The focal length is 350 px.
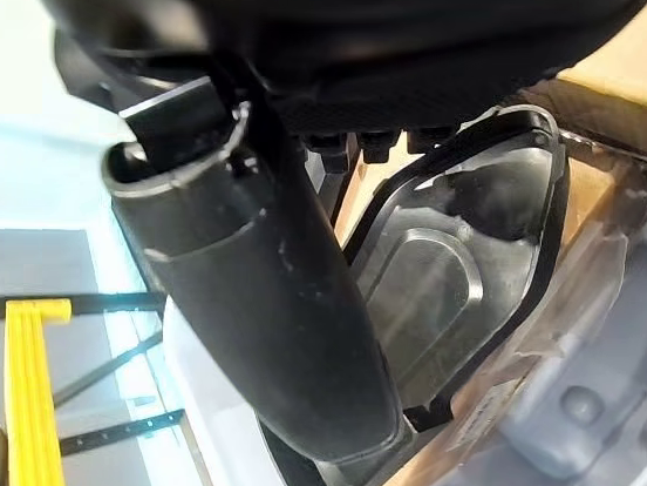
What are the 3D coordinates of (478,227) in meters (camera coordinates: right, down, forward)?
(0.096, -0.010, 0.216)

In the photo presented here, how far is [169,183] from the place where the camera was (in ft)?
0.181

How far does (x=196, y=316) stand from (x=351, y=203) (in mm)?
242

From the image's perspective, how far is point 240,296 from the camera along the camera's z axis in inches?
2.56

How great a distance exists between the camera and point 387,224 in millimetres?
265

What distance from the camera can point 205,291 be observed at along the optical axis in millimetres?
65

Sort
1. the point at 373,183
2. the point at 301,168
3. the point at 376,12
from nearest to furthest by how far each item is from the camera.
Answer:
the point at 376,12 < the point at 301,168 < the point at 373,183

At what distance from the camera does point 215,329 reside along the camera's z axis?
6.9cm

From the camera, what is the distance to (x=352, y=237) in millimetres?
289

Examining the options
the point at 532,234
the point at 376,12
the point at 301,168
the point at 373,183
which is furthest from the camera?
the point at 373,183

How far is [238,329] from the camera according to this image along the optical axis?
68mm

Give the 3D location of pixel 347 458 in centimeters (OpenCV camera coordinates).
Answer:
(0.6, 5.6, 9.0)

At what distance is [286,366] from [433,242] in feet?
0.596

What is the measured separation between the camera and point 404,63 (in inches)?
2.13

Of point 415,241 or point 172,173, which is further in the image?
point 415,241

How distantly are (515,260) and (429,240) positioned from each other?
0.180 ft

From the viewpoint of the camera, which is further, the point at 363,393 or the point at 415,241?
the point at 415,241

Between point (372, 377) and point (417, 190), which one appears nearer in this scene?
point (372, 377)

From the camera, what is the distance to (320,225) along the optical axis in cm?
7.0

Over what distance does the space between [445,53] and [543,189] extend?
17.8cm

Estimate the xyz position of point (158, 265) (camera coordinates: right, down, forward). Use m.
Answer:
(-0.028, 0.004, 0.063)

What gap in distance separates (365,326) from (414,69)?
5.3 centimetres

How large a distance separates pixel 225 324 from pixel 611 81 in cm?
18.7
